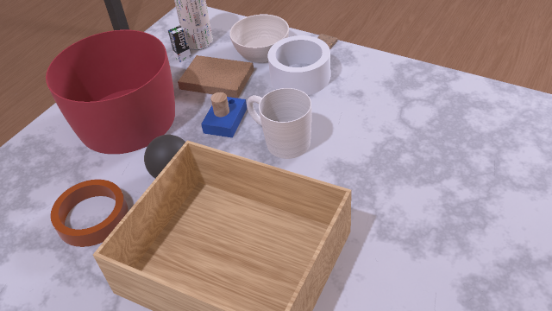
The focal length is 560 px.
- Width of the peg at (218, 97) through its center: 0.9 inches
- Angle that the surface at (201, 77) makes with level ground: 0°
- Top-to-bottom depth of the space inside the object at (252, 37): 1.6 inches
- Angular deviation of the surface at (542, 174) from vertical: 90°
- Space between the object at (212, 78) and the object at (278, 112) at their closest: 2.9 inches
